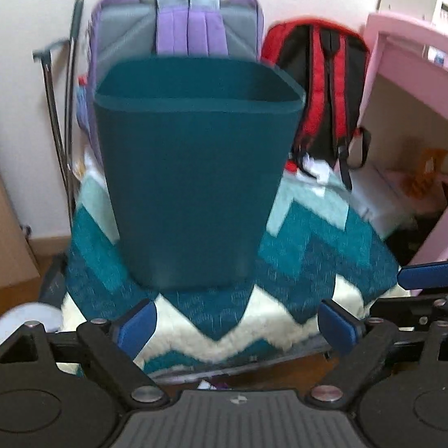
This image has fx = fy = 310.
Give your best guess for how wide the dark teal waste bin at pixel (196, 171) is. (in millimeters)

Approx. 193 mm

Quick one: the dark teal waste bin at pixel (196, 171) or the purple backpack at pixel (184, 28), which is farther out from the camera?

The purple backpack

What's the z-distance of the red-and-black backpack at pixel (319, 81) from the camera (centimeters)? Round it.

Approx. 63 cm

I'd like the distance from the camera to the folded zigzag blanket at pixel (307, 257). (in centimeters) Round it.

Approx. 54 cm

